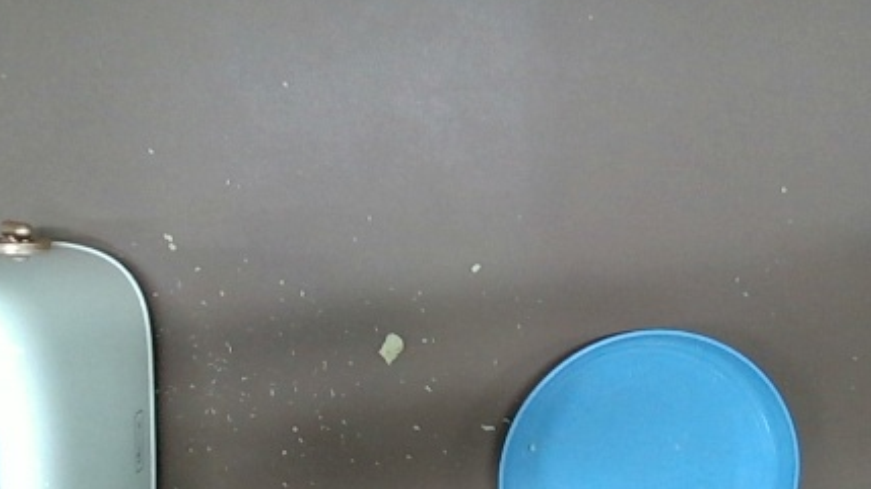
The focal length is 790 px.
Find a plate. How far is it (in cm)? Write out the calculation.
Location: (648, 469)
Edges: (500, 473), (796, 473)
Apparent size = 796 − 500 = 296 px
True size ≈ 19.6 cm
Depth = focal length × true size ÷ apparent size = 790 × 19.6 ÷ 296 = 52.3 cm
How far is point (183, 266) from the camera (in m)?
0.500
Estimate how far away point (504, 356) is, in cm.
51.7
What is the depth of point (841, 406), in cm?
53.1
